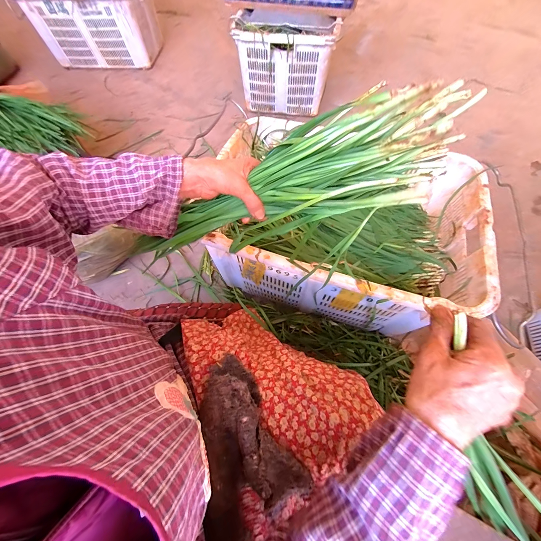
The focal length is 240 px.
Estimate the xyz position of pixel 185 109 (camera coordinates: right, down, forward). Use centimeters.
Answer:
(-50.8, -96.3, 144.6)

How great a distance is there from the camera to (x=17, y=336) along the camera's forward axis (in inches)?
6.10

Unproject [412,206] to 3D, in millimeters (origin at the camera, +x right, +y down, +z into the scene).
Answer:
(426, -192, 728)

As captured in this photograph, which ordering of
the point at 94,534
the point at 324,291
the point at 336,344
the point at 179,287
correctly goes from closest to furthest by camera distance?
the point at 94,534 → the point at 324,291 → the point at 336,344 → the point at 179,287

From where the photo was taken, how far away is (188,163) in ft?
1.04

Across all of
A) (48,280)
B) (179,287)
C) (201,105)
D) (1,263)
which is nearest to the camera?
(1,263)

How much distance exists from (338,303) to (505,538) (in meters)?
0.42

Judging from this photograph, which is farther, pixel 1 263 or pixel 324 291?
pixel 324 291

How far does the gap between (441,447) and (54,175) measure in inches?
18.80

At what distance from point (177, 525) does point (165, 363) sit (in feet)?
0.58

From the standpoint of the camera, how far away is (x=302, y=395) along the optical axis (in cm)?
34.8

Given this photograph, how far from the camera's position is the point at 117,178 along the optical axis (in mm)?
313

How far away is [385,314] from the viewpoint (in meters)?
0.59

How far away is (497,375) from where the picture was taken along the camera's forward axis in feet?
0.64

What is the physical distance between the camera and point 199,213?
368 mm

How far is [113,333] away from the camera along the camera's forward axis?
0.23 metres

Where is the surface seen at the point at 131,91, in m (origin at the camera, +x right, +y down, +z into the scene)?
(-0.922, -1.188, 1.607)

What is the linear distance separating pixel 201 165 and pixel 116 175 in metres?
0.11

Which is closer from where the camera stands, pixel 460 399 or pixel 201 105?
pixel 460 399

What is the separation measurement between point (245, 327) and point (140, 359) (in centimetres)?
29.0

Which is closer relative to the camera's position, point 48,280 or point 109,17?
point 48,280

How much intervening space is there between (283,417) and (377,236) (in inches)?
18.87

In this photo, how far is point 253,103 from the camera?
4.430ft
